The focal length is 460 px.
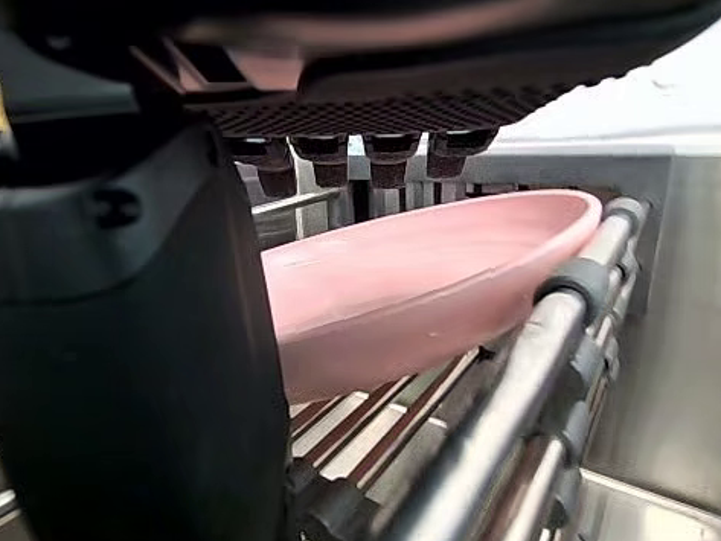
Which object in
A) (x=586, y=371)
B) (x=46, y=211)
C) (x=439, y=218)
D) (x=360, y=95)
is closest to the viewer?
(x=46, y=211)

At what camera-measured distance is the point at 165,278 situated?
4.9 cm

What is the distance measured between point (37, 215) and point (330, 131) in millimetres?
52

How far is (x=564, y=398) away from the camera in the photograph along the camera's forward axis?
8.5 cm

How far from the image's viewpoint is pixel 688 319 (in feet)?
0.748

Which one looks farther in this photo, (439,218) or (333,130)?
(439,218)

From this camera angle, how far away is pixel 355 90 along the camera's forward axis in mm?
64

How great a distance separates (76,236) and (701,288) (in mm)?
259

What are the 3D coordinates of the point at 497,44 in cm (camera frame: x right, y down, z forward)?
(1.6, -2.6, 5.3)

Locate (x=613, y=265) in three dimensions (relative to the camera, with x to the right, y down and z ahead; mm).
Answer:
(62, -1, 114)

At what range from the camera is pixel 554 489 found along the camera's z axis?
0.248 feet

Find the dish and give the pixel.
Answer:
(419, 282)

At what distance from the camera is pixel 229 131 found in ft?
0.257

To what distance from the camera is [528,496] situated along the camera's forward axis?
7.1cm

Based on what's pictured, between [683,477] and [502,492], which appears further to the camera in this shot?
[683,477]

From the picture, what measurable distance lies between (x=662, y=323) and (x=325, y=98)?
0.236 metres

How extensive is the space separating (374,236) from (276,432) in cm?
20.0

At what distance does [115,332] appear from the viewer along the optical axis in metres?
0.046
